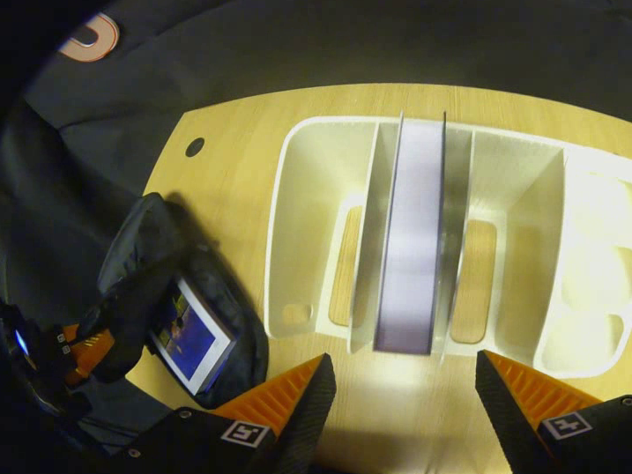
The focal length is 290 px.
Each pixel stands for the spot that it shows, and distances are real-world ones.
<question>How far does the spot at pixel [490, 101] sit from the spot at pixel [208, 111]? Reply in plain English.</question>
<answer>The spot at pixel [208, 111] and the spot at pixel [490, 101] sit about 24.8 inches from each other.</answer>
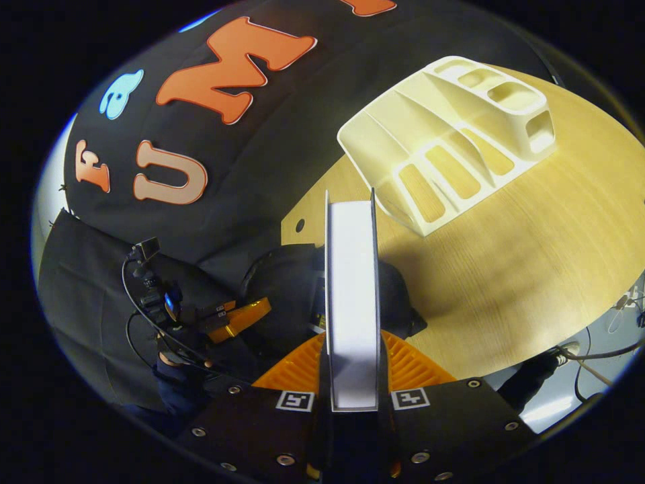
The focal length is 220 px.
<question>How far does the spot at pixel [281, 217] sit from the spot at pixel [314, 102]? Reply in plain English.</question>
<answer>The spot at pixel [314, 102] and the spot at pixel [281, 217] sit about 21.7 inches from each other.</answer>
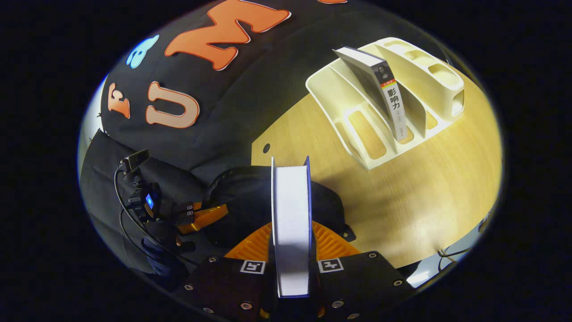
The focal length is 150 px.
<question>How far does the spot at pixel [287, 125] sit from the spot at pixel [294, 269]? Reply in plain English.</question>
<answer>The spot at pixel [294, 269] and the spot at pixel [287, 125] sit about 24.5 inches from each other.</answer>
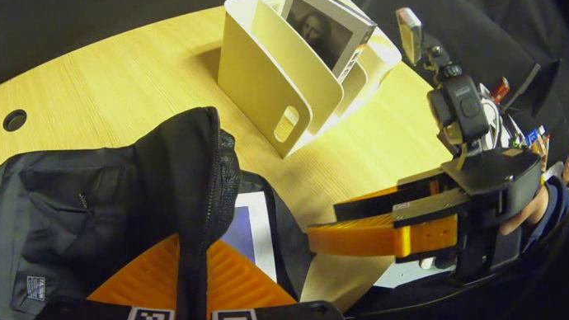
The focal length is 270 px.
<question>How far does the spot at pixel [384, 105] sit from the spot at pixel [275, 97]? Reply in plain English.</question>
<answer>The spot at pixel [275, 97] and the spot at pixel [384, 105] sit about 15.3 inches from each other.</answer>
